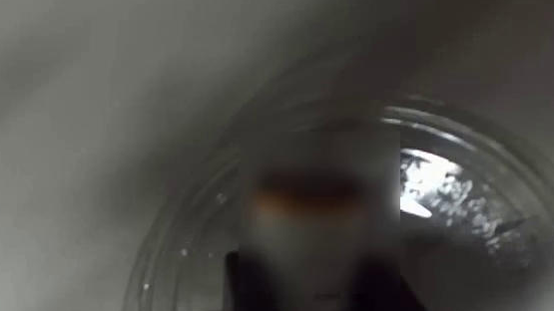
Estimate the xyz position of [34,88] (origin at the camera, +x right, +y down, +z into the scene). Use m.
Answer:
(-0.064, -0.018, 0.189)

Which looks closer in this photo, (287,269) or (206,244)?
(287,269)

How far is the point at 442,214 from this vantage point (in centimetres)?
19.2

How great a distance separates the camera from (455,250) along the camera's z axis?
0.192 metres

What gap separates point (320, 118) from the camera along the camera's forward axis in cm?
19.1

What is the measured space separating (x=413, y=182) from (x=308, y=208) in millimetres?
39

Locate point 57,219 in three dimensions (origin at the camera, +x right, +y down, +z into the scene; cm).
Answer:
(-5.9, 1.7, 19.2)

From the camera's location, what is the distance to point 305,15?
0.189 m

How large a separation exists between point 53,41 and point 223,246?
70 millimetres

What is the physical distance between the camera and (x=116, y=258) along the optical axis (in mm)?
193

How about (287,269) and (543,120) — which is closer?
(287,269)

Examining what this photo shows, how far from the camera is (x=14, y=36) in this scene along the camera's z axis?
0.188 metres

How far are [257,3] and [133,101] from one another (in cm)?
4.0

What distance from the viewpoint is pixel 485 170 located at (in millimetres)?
192

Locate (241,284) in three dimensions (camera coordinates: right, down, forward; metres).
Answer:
(-0.008, 0.027, 0.151)

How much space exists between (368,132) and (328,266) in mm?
43

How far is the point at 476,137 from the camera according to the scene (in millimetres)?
192

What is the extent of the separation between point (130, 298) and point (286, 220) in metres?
0.057

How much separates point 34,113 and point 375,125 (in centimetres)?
8.9

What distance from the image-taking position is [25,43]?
188 mm

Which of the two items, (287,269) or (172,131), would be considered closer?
(287,269)
